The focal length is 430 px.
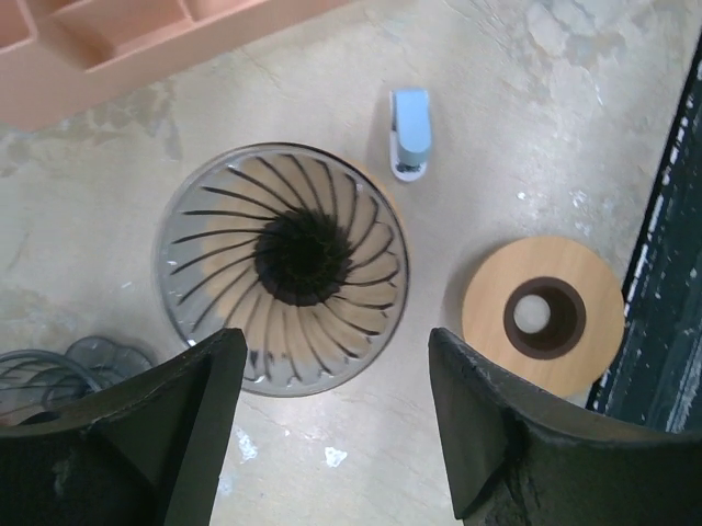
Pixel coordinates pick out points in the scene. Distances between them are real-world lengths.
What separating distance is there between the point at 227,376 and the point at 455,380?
6.7cm

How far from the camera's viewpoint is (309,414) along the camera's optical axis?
338 millimetres

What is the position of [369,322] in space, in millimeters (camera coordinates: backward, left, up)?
(-198, -6, -26)

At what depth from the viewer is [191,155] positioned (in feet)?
1.099

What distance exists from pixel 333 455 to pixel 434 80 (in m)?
0.306

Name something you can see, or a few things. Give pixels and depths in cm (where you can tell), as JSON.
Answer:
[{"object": "ribbed dripper", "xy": [283, 266], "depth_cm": 24.5}, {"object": "wooden ring", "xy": [543, 316]}]

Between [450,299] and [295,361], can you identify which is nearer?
[295,361]

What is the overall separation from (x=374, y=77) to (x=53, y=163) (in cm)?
26.4

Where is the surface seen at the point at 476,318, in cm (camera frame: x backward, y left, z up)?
(-30.9, -8.7, -3.7)

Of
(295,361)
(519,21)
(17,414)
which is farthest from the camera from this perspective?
(519,21)

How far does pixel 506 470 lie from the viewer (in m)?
0.074

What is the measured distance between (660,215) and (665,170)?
36mm

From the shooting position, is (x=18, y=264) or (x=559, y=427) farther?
(x=18, y=264)

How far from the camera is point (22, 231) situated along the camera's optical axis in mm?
337

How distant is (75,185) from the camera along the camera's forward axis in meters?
0.336

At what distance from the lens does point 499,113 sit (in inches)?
13.08

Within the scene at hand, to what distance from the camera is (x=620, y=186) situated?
0.332 m

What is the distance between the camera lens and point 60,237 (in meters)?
0.337
